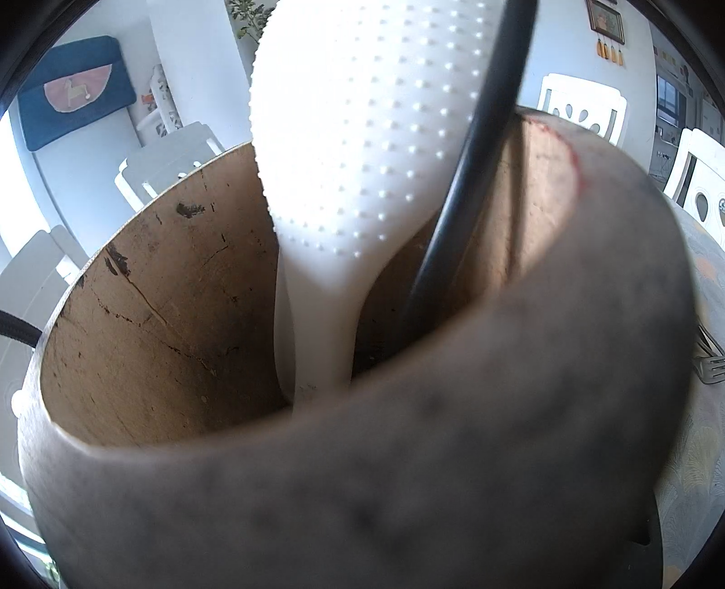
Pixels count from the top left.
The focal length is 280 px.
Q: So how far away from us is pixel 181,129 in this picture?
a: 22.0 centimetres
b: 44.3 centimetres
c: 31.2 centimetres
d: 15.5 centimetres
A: b: 44.3 centimetres
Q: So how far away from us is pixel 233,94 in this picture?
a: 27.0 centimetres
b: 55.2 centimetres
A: b: 55.2 centimetres
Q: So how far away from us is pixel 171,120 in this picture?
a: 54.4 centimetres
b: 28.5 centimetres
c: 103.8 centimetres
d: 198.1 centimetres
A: a: 54.4 centimetres
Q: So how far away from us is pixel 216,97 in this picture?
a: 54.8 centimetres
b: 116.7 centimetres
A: a: 54.8 centimetres
